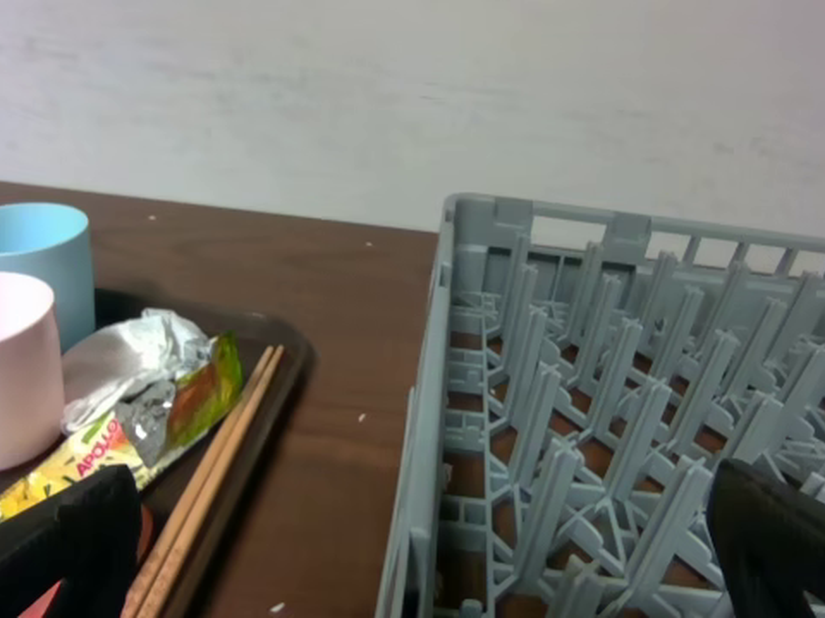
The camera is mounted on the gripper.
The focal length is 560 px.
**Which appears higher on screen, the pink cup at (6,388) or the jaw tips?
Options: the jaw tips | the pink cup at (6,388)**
the pink cup at (6,388)

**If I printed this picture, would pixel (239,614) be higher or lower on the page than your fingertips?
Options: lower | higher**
lower

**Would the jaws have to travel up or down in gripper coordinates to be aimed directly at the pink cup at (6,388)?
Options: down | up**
down

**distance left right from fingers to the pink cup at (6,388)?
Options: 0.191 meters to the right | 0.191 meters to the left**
0.191 meters to the left

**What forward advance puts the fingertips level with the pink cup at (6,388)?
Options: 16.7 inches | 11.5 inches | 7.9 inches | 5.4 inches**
5.4 inches

